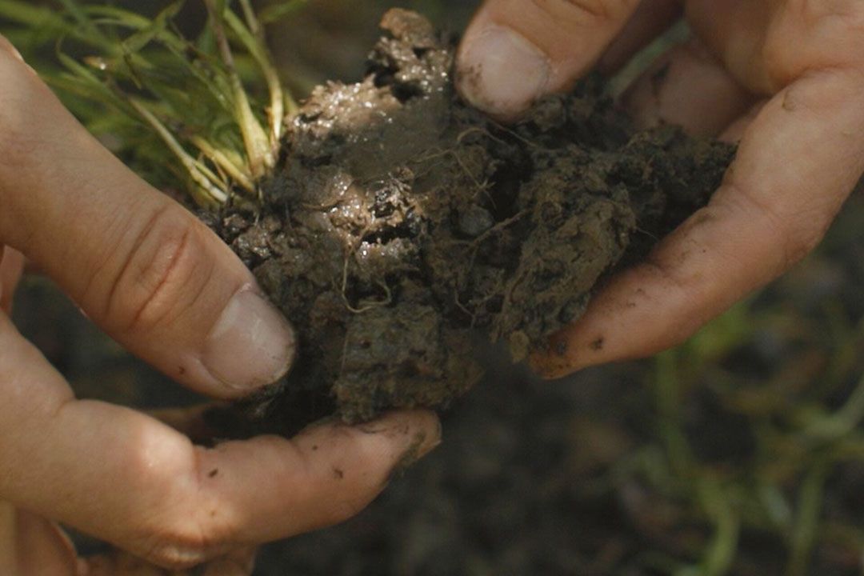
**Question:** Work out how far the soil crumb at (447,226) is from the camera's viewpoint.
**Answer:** approximately 20.5 centimetres

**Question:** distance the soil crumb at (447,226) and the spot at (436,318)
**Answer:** approximately 1.6 centimetres

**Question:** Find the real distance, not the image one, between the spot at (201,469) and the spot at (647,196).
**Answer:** approximately 8.1 centimetres

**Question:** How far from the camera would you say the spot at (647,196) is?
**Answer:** approximately 20.9 centimetres

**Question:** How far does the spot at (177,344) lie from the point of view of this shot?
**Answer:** approximately 19.4 centimetres

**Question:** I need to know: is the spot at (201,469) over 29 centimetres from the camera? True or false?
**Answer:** false

